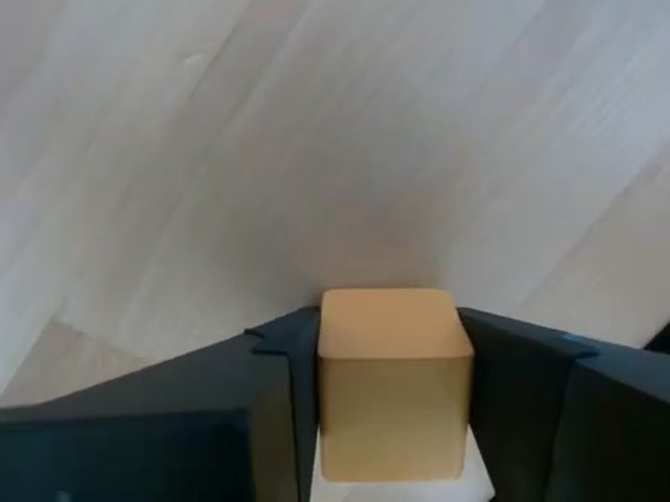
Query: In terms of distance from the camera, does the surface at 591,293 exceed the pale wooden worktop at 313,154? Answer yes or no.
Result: yes
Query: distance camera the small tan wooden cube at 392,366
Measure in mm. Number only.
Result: 86
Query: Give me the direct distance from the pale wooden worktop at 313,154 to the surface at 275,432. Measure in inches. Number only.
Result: 2.3
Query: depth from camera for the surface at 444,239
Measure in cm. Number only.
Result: 10.7
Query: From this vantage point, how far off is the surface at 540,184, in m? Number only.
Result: 0.105
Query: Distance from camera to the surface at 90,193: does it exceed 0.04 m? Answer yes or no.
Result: yes
